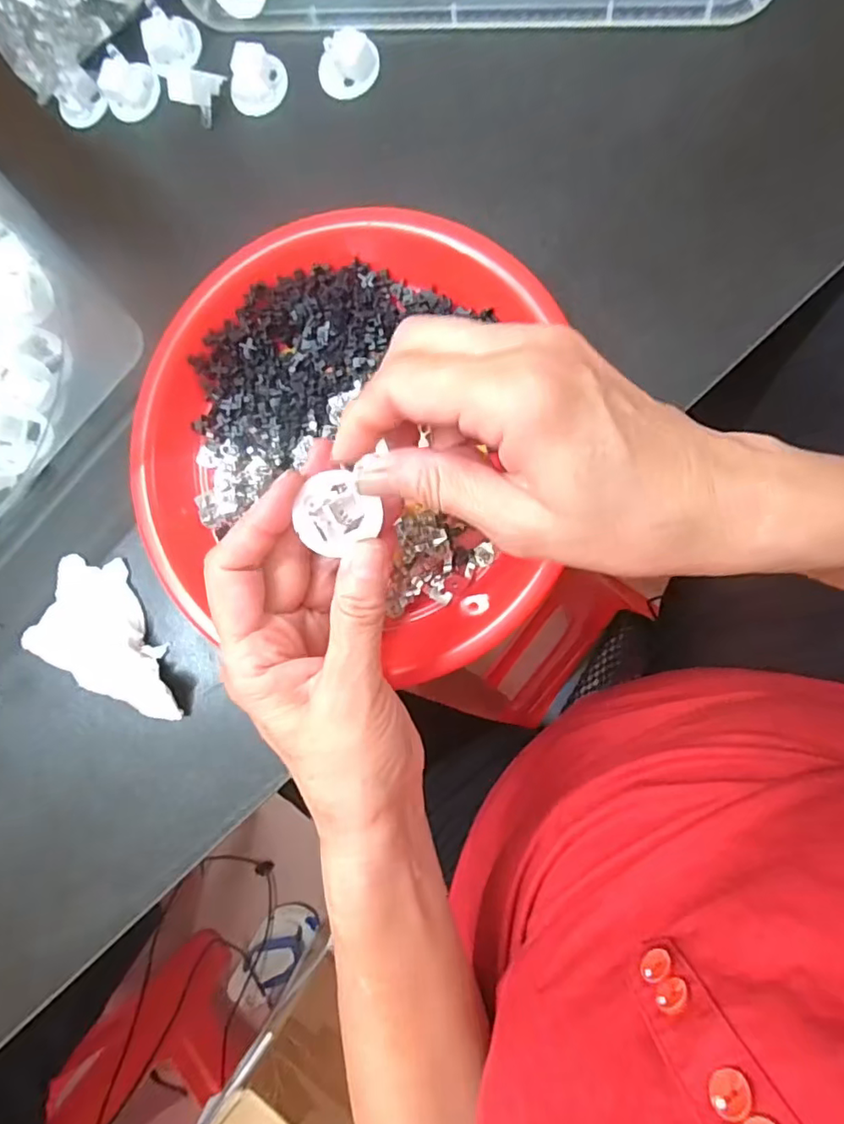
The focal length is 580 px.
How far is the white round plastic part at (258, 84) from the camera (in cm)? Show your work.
Edge pixels: (257, 42), (257, 117)
Real size ≈ 4.1 cm
Apparent size = 117 − 42 = 75 px
Depth = focal length × real size ÷ apparent size = 580 × 4.1 ÷ 75 = 31.7 cm
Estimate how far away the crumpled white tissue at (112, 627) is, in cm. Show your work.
Edge pixels: (24, 631), (184, 713)
Real size ≈ 10.0 cm
Apparent size = √((184 − 24)² + (713 − 631)²) = 180 px
Depth = focal length × real size ÷ apparent size = 580 × 10.0 ÷ 180 = 32.2 cm
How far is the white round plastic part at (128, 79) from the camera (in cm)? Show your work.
Edge pixels: (98, 73), (157, 105)
Real size ≈ 3.9 cm
Apparent size = √((157 − 98)² + (105 − 73)²) = 67 px
Depth = focal length × real size ÷ apparent size = 580 × 3.9 ÷ 67 = 33.8 cm
